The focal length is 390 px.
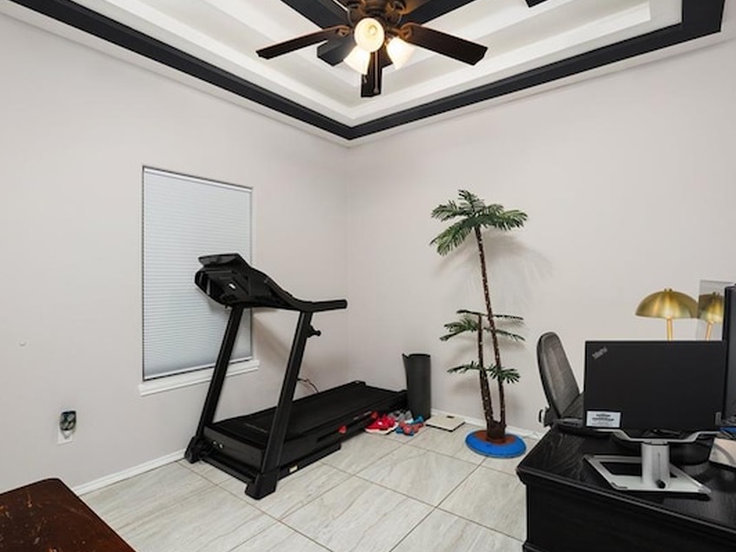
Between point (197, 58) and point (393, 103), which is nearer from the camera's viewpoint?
point (197, 58)

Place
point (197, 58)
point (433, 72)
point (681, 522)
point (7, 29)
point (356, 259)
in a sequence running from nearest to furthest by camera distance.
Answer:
point (681, 522), point (7, 29), point (197, 58), point (433, 72), point (356, 259)

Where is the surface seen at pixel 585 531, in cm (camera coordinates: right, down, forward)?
(66, 77, 116)

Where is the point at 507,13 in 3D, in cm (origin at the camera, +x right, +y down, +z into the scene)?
(99, -186, 276)

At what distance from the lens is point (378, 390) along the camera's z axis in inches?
158

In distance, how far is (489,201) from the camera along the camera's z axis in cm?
356

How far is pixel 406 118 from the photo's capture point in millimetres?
3860

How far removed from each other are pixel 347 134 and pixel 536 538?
3997 mm

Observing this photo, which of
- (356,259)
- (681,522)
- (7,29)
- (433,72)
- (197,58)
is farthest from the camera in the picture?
(356,259)

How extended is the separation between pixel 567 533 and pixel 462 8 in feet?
10.1

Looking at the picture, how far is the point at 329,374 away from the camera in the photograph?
432cm

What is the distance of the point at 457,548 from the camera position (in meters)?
1.97

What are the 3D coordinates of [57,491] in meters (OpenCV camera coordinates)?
(-0.89, 0.62, 1.14)

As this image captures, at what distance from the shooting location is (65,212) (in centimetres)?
250

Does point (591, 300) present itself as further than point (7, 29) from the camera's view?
Yes

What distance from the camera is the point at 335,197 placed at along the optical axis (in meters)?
4.49

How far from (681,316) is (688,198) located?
4.16 feet

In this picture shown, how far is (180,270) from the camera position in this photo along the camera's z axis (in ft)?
10.2

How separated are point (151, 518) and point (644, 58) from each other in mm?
4382

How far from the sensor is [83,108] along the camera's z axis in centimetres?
259

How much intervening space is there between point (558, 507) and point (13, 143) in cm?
325

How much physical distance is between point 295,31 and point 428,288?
2507mm

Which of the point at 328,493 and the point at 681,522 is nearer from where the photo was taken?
the point at 681,522
